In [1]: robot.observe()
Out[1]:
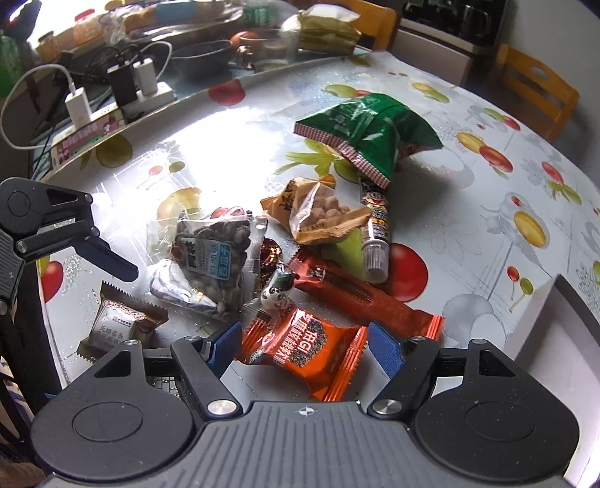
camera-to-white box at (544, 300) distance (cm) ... 15.9
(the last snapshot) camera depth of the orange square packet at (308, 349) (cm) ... 16.0
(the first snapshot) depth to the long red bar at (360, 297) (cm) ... 18.9
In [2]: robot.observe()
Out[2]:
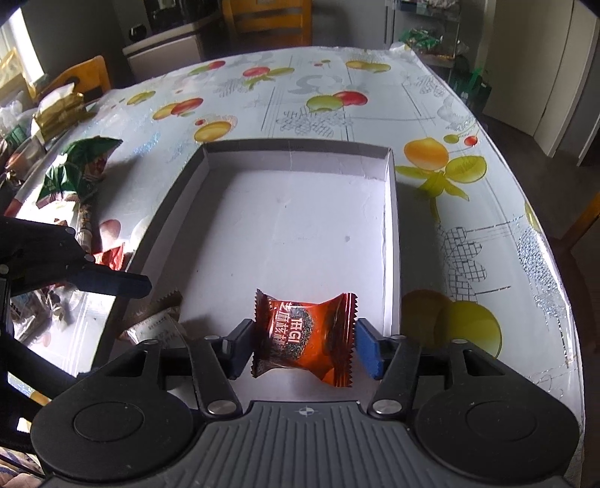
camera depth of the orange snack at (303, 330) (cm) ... 14.1
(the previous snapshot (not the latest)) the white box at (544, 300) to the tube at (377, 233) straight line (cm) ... 15.3
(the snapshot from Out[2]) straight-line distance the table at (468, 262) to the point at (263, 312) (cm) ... 17.0
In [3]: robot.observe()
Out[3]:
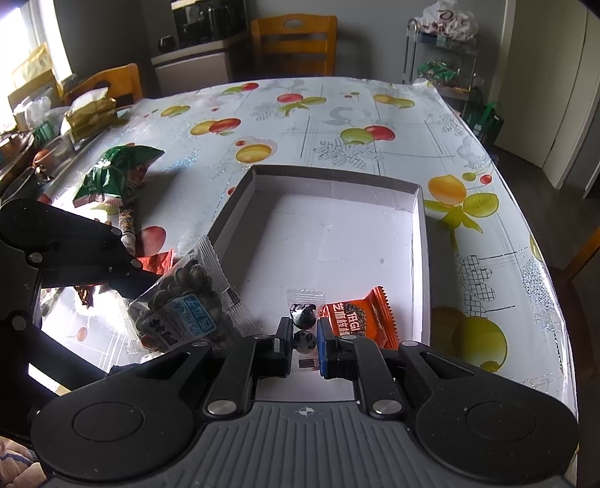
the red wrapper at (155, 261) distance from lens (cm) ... 27.0
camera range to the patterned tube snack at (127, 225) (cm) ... 29.8
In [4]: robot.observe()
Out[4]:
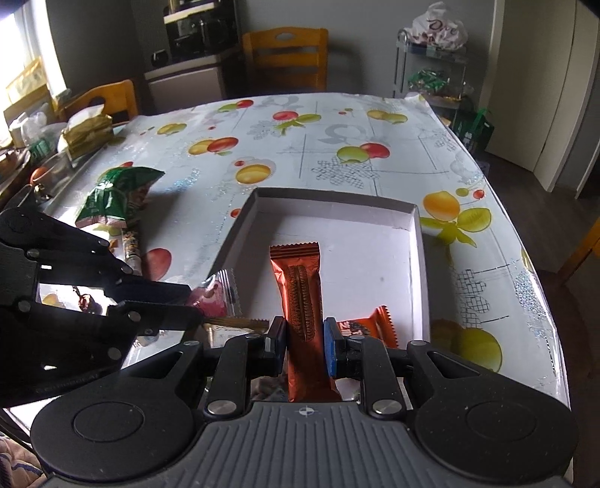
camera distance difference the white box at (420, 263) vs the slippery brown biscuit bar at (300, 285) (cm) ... 9.5
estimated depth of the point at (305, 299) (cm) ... 15.2
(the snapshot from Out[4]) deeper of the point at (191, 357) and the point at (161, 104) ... point at (161, 104)
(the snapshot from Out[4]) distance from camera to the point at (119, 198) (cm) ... 31.7
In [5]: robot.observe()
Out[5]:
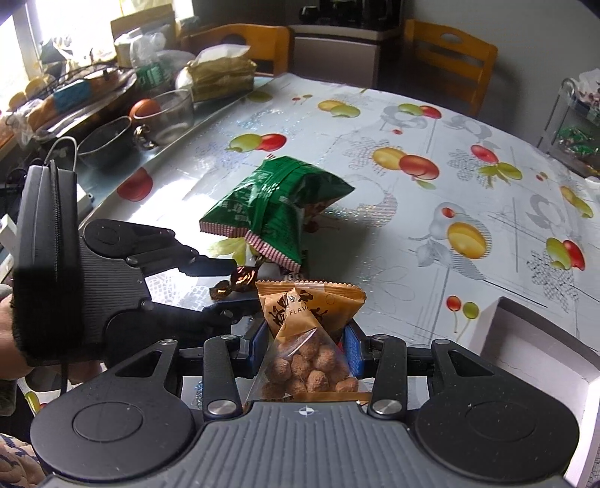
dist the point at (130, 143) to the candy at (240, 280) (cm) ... 40.6
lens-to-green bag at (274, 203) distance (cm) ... 23.7
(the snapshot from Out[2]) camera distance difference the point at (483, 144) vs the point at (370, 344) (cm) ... 13.9
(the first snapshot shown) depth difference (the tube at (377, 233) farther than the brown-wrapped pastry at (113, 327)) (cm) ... 7.0
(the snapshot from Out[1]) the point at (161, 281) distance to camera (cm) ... 19.4
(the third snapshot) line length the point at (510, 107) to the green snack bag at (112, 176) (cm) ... 227.4
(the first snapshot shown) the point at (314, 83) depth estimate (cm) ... 41.3
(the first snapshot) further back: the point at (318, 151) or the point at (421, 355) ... point at (318, 151)
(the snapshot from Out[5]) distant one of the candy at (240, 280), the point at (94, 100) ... point at (94, 100)
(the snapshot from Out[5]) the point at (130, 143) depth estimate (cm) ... 42.3
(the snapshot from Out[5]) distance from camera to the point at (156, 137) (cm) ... 39.5
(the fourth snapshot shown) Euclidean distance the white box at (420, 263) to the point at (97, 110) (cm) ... 84.6
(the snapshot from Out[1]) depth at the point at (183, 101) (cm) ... 31.6
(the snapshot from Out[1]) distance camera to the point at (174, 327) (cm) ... 18.3
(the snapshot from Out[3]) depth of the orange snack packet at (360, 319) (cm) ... 20.4
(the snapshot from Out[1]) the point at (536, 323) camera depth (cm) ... 18.5
